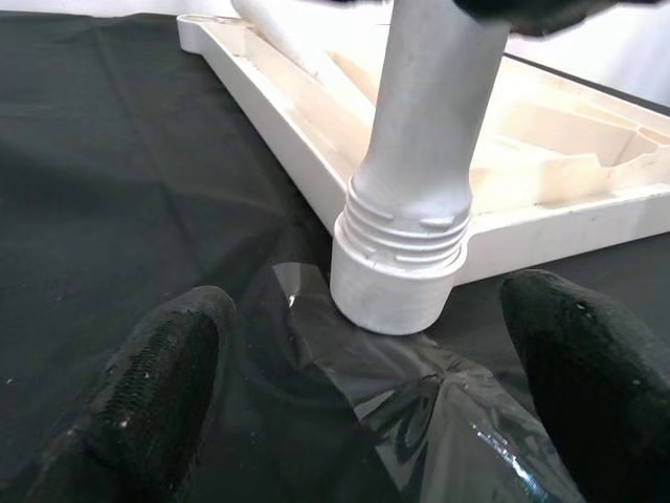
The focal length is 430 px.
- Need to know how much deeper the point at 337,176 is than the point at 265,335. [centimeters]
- 2.9 cm.
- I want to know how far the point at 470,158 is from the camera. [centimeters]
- 14.7 cm.
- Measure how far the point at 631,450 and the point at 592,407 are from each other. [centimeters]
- 0.8 cm.
